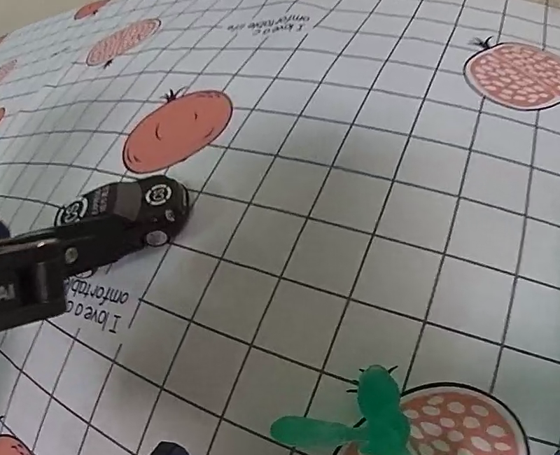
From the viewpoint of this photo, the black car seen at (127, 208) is 187 millimeters away.
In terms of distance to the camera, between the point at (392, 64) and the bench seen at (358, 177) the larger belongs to the point at (392, 64).
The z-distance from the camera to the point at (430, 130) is 197 millimeters.
